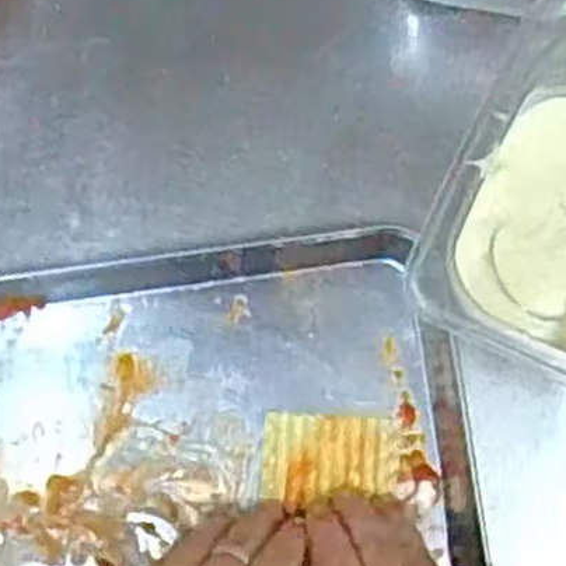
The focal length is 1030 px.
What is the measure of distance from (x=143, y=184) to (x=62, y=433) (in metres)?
0.15

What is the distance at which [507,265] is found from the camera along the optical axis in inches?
21.64

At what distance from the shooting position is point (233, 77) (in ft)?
2.01

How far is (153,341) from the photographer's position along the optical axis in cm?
58.2

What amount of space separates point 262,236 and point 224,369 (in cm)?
8.0

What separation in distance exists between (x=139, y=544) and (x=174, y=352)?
110 mm

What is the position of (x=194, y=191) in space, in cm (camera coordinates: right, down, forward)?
(-5.2, -5.3, 60.1)

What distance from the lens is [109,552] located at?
0.56m

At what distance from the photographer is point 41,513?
55.9 centimetres

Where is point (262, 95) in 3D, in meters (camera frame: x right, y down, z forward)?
(-0.012, -0.108, 0.609)

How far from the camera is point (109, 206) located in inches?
23.48

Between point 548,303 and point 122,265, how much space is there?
9.29 inches

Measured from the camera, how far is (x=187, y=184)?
1.974 feet

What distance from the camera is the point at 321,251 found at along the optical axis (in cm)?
59.2

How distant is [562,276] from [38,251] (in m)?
0.29

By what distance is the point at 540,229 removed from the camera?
22.01 inches

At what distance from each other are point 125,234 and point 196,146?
0.07 meters

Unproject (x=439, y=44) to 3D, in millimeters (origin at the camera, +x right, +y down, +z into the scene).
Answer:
(87, -133, 596)
